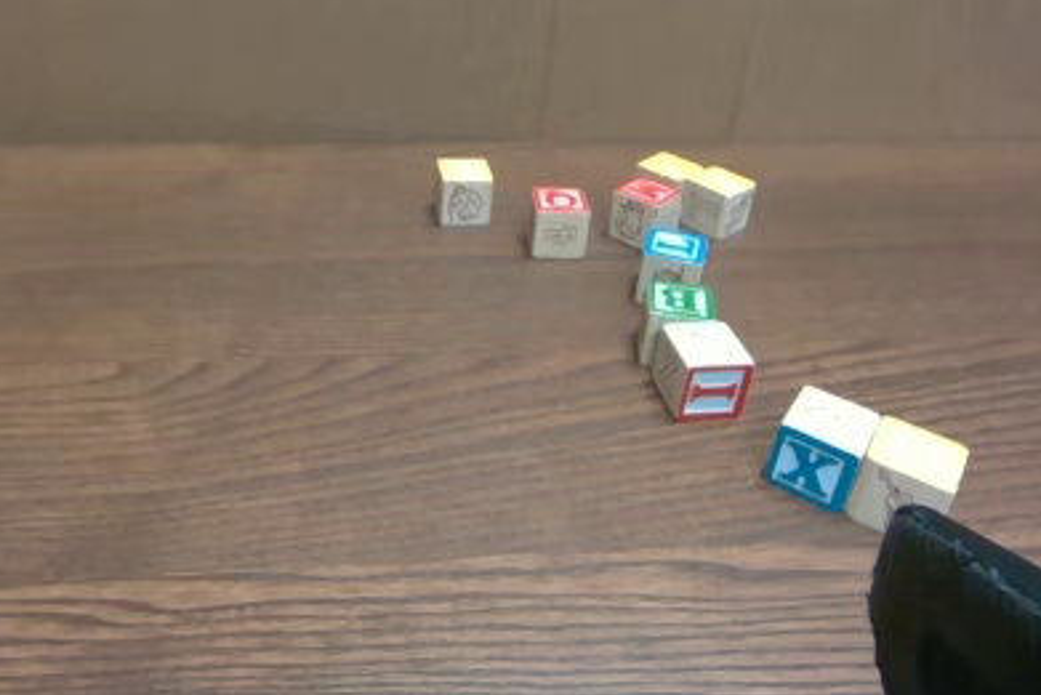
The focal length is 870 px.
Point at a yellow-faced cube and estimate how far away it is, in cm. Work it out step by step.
Pixel: (467, 177)
Edge pixels: (464, 158), (464, 225)
Span in the image = 225 - 158 = 67 px
Real span ~ 3.9 cm
Distance from the camera = focal length * real span / span in the image = 870 * 3.9 / 67 = 50.6 cm
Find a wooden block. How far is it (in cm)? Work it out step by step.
Pixel: (826, 430)
Edge pixels: (801, 496), (840, 399)
Span in the image = sqrt((840 - 801)**2 + (496 - 399)**2) = 105 px
Real span ~ 4.0 cm
Distance from the camera = focal length * real span / span in the image = 870 * 4.0 / 105 = 33.1 cm
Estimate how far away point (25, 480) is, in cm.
32.9
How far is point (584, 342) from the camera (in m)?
0.417
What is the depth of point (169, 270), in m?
0.463
